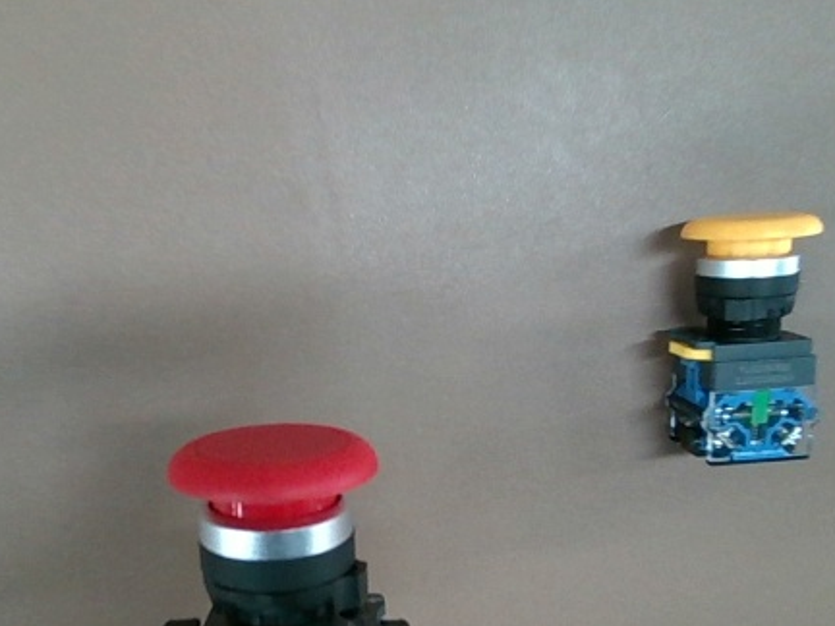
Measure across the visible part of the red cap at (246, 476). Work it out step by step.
Actual size ≈ 3.6 cm
Edges: (169, 476), (372, 476)
Size in the image = 372 − 169 = 203 px
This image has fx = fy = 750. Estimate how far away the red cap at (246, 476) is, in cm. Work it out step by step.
Depth = focal length × actual size ÷ size in the image = 750 × 3.6 ÷ 203 = 13.3 cm
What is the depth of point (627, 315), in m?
0.252
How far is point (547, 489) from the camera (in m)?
0.264
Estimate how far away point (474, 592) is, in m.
0.270
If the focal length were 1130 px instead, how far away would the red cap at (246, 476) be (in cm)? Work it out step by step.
Depth = focal length × actual size ÷ size in the image = 1130 × 3.6 ÷ 203 = 20.0 cm
